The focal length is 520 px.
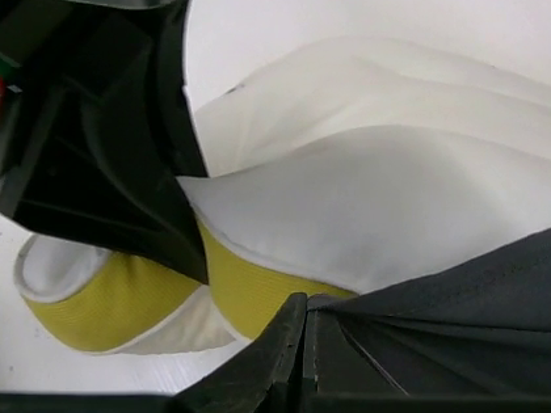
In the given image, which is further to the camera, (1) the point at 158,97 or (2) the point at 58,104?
(1) the point at 158,97

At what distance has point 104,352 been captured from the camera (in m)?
0.219

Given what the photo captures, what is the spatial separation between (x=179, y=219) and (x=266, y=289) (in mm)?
40

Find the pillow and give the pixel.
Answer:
(423,190)

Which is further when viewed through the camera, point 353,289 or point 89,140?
point 353,289

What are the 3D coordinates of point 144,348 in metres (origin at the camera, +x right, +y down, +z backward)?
(-0.056, 0.062, -0.227)

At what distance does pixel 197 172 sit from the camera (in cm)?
19.0

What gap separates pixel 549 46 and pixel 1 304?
0.569 m

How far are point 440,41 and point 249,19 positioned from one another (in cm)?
19.4

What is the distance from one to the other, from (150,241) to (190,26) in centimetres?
41.7

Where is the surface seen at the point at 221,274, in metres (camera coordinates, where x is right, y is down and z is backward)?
(-0.019, 0.024, -0.182)

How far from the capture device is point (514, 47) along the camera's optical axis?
445 mm

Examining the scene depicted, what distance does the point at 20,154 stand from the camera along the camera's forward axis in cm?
14.2

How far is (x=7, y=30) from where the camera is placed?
0.357ft

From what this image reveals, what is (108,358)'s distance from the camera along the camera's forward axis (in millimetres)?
475

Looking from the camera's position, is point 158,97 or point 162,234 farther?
point 162,234

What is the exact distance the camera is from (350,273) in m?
0.158

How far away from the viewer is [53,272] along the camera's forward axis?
209 millimetres
